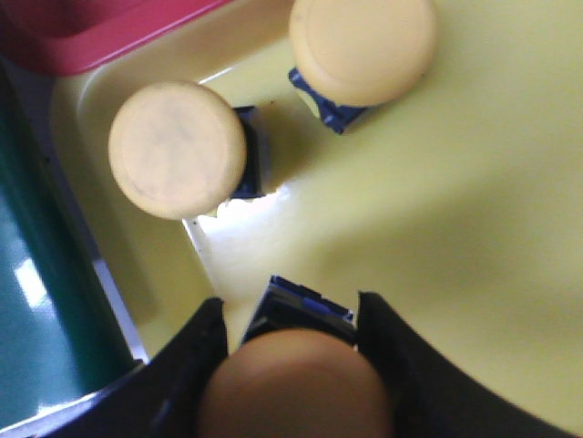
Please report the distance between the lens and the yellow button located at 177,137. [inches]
4.8 in

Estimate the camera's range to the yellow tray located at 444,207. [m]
0.194 m

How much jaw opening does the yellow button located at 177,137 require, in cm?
3.8 cm

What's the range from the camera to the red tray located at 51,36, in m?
0.179 m

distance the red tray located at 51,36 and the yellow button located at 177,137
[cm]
9.7 cm

